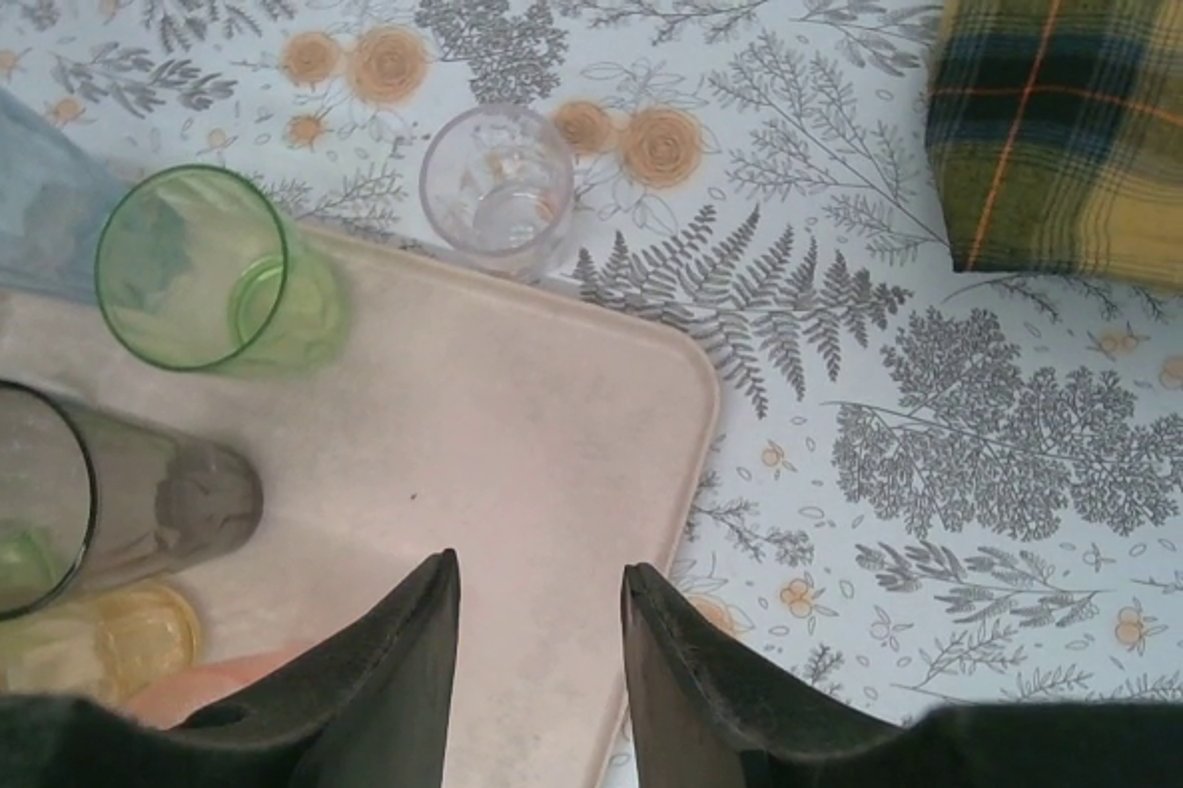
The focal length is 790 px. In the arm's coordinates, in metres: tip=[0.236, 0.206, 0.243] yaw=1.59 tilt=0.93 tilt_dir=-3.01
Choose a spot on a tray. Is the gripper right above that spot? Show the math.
Tray: at (511, 423)
Spot straight below the gripper: (617, 540)
Error right in the picture ≈ -0.052 m
Error up in the picture ≈ 0.056 m
Picture right, in the arm's axes = (cos(yaw), sin(yaw)) = (cos(1.59), sin(1.59)) = (-0.019, 1.000)
Picture up, in the arm's axes = (-sin(yaw), cos(yaw)) = (-1.000, -0.019)
Move = error right × picture right + error up × picture up = -0.052 × (-0.019, 1.000) + 0.056 × (-1.000, -0.019) = (-0.055, -0.053) m
New position = tip + move = (0.236, 0.206) + (-0.055, -0.053) = (0.181, 0.153) m
Distance to move = √((-0.055)² + (-0.053)²) = 0.076 m
Lined up (within 0.02 m)? 0.076 ≥ 0.02, so no
